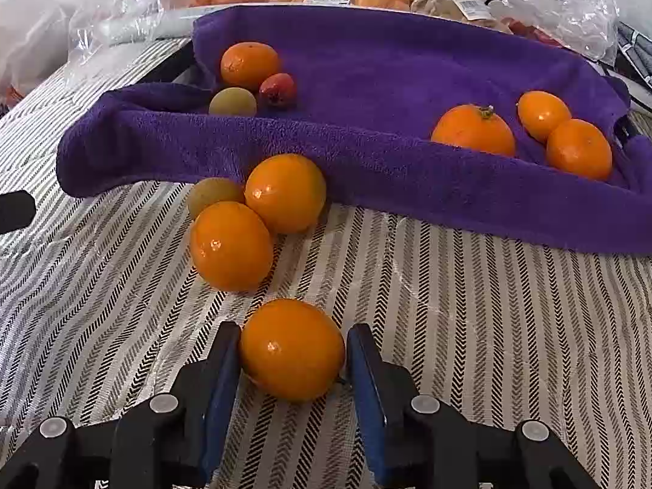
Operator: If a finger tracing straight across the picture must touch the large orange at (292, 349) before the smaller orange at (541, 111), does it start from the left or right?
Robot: left
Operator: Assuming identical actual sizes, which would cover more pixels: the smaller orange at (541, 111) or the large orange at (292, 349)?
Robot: the large orange
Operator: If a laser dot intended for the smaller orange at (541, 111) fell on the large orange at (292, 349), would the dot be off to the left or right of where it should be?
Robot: left
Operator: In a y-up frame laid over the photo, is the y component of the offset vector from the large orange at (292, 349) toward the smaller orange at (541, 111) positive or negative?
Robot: positive
